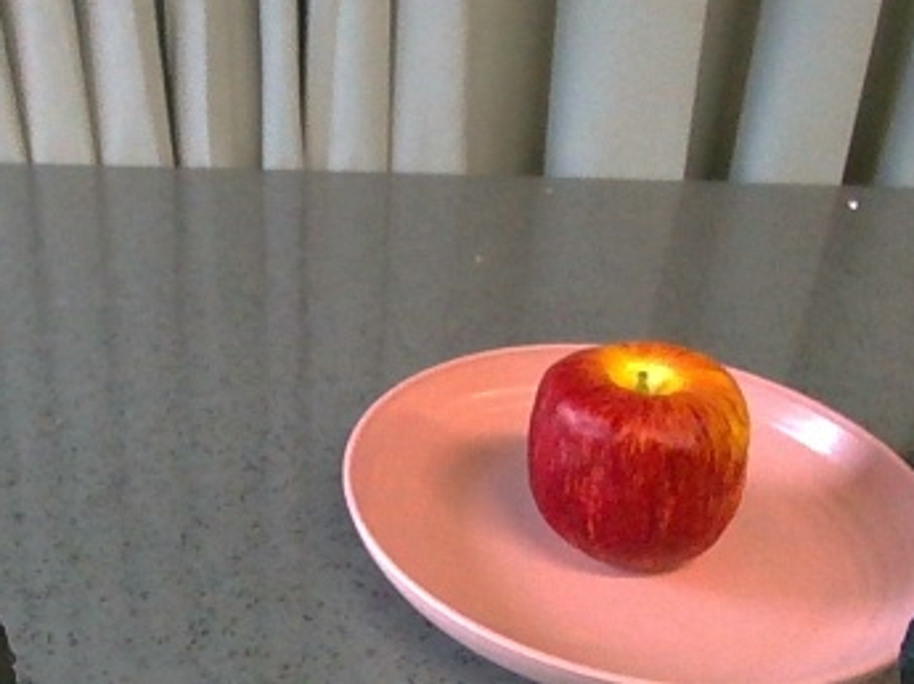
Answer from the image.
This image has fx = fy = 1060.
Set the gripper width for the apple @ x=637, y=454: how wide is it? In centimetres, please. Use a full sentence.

To grasp the apple @ x=637, y=454, the gripper must open about 6.6 cm.

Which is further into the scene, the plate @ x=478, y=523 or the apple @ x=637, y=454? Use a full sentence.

Of the pair the plate @ x=478, y=523 and the apple @ x=637, y=454, the one farther out is the plate.

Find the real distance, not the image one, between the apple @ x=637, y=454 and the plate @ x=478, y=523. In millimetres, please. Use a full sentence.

The apple @ x=637, y=454 and the plate @ x=478, y=523 are 75 mm apart.

